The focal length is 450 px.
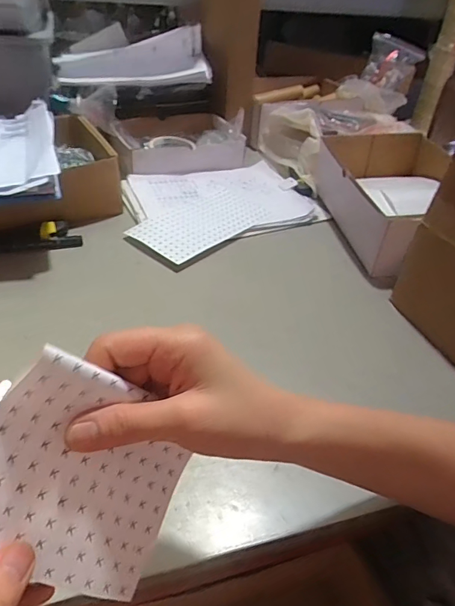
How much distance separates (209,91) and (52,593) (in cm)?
94.2

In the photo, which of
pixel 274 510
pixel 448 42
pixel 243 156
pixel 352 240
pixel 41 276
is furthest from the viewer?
pixel 448 42

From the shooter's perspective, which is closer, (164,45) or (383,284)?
(383,284)

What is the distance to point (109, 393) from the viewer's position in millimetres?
247

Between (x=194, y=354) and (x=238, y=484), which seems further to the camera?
(x=238, y=484)

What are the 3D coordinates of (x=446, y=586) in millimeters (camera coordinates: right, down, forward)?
(389, 504, 794)

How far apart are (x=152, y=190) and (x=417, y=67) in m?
0.82

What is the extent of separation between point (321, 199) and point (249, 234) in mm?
187

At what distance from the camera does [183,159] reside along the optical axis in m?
0.85

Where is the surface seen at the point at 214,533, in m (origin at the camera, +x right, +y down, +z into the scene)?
(-0.011, 0.191, 0.370)

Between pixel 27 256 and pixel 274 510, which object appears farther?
pixel 27 256

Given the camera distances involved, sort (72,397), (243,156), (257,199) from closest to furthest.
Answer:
(72,397), (257,199), (243,156)

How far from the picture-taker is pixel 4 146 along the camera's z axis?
2.100 ft

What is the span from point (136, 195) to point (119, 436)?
594 millimetres

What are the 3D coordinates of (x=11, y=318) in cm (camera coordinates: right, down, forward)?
(-28.5, 2.1, 59.1)

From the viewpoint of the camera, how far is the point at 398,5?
103.3cm

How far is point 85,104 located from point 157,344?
0.72 metres

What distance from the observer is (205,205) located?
78.0 centimetres

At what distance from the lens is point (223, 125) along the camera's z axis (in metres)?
0.96

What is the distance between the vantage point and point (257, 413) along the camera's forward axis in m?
0.26

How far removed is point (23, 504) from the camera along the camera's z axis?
0.771ft

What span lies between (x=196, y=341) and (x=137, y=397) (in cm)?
4.8

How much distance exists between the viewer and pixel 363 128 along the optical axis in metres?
0.88
